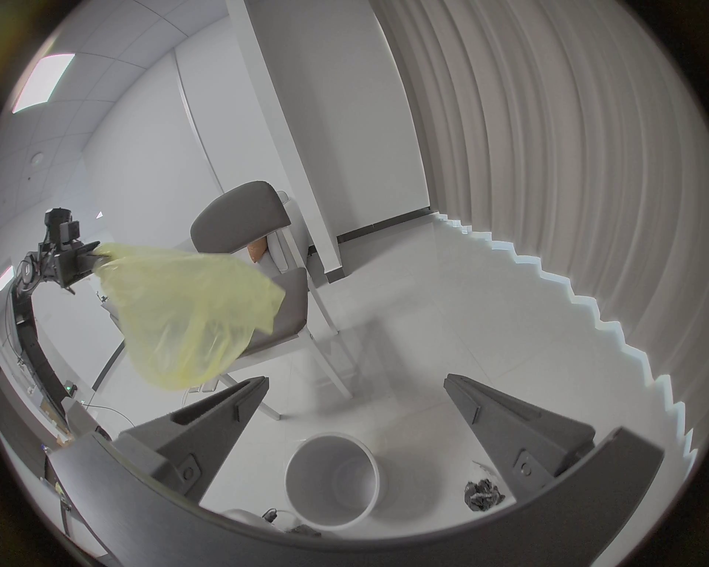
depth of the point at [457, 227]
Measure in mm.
That's 1592 mm.

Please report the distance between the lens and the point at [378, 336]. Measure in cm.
Depth: 90.0 cm.

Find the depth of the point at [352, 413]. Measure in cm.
63.1 cm.

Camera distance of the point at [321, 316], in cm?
About 116.5 cm.

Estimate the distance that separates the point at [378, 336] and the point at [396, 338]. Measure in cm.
About 8.9 cm, straight-line.

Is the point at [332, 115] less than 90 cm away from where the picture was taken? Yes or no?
No.

